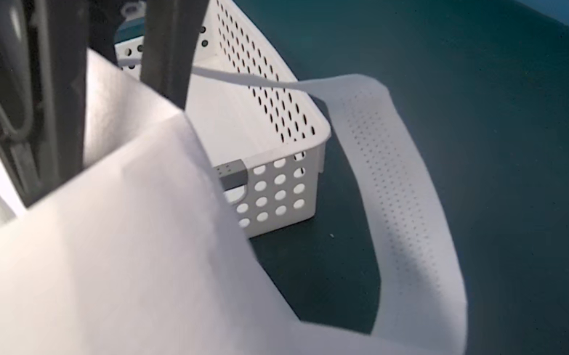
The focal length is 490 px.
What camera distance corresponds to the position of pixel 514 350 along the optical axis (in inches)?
12.91

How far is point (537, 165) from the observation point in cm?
44.8

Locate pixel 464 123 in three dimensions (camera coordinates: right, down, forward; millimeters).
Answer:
(153, -43, 491)

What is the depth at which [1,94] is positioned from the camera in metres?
0.097

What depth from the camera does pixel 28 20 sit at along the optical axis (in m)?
0.088

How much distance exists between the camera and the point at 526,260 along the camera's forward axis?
1.237 feet

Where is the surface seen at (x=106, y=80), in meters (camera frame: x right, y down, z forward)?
(-0.040, -0.021, 0.106)

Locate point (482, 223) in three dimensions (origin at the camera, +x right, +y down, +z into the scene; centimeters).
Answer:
(13.9, 3.3, 40.2)

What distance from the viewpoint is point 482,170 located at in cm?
44.5

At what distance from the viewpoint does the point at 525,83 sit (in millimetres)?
533

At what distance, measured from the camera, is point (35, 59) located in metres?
0.091

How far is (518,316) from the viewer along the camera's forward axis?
345mm

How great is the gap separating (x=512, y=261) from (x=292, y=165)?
0.163m
